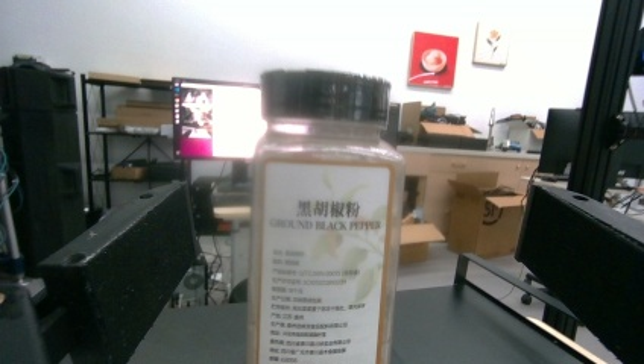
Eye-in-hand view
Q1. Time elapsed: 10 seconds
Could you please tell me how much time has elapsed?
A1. 10 seconds

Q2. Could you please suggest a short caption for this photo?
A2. A jar of ground black pepper stands between the jaws of a gripper.

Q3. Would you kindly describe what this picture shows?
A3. A clear jar with a black lid and a label reading "Ground Black Pepper" stands between two dark gripper jaws, with a monitor, shelves, cardboard boxes and wall pictures in the background.

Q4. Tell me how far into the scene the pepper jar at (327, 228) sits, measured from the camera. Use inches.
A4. 5 inches

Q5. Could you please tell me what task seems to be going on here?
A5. The gripper seems to be lining up to grasp the pepper jar.

